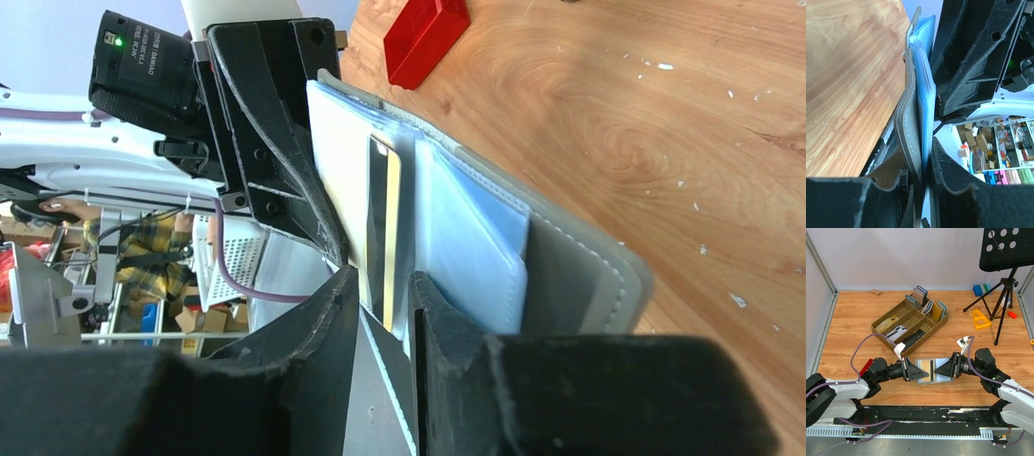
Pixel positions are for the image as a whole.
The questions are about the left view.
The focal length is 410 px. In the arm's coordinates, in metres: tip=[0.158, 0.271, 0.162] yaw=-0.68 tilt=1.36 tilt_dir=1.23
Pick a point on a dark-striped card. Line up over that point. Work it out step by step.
Dark-striped card: pixel (384, 219)
Where the gripper would land: (394, 276)
Offset right in the picture ≈ 0.012 m (measured parallel to the ground, though from here the point appears left of the landing spot)
Offset up in the picture ≈ 0.017 m
Picture right, in the arm's axes = (cos(yaw), sin(yaw)) = (cos(-0.68), sin(-0.68)) = (0.778, -0.629)
Picture up, in the arm's axes = (-sin(yaw), cos(yaw)) = (0.629, 0.778)
Move = offset right · picture right + offset up · picture up = 0.012 · (0.778, -0.629) + 0.017 · (0.629, 0.778) = (0.020, 0.006) m
Target = tip + move = (0.158, 0.271) + (0.020, 0.006) = (0.178, 0.277) m
Distance to move = √(0.020² + 0.006²) = 0.021 m
Already lined up (within 0.02 m)? 0.021 ≥ 0.02, so no
